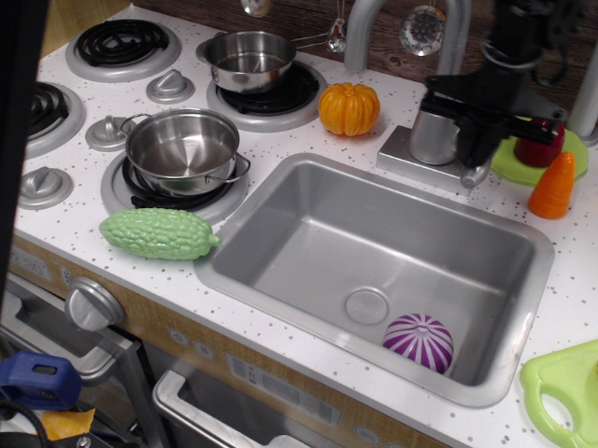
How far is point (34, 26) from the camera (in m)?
0.14
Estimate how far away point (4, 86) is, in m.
0.14
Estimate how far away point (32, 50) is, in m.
0.14
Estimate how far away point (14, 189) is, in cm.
15.6
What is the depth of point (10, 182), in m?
0.15
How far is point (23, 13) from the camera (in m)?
0.13
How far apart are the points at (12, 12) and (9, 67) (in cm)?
1.3
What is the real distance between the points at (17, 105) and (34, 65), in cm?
1.1
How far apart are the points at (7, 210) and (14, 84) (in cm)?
3.6
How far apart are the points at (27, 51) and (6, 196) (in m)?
0.04
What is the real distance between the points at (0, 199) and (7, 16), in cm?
4.9
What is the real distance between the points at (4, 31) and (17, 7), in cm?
0.6
